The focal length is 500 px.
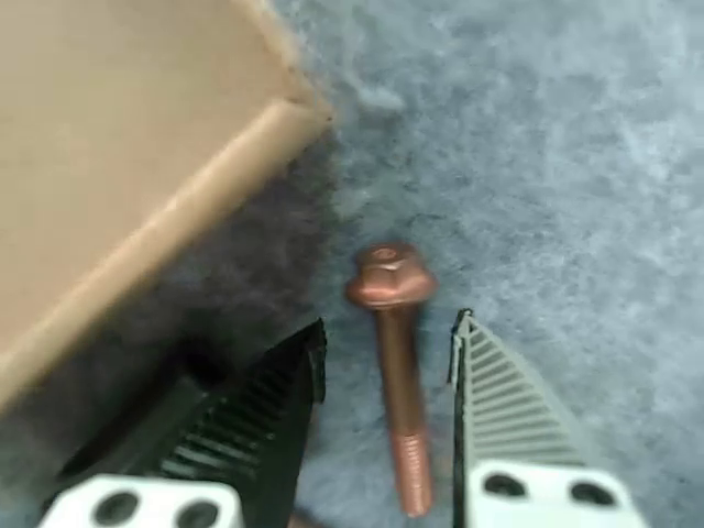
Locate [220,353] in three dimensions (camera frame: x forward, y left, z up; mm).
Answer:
(133, 35, -24)

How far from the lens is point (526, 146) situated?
0.12 meters

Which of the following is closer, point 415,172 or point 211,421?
point 211,421

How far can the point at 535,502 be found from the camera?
0.07m

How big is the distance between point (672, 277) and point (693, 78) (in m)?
0.05

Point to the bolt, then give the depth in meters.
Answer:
(398, 385), 0.124 meters

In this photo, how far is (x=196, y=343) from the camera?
0.432 ft

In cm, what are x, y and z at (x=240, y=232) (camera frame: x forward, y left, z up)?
(12.5, 2.8, 0.8)

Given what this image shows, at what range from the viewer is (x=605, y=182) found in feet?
0.38

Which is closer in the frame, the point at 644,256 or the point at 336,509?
the point at 644,256

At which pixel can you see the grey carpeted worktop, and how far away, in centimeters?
(572,144), 11.5 centimeters

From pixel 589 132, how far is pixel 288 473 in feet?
0.33

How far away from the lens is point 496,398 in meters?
0.10

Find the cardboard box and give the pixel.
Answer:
[144, 187]

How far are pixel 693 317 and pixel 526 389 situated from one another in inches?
2.29

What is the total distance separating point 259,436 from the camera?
3.59 inches

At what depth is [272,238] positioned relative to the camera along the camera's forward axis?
124 mm

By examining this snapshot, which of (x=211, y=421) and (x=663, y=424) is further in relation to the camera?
(x=663, y=424)

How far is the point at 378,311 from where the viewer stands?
0.393 ft

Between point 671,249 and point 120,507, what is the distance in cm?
12.7
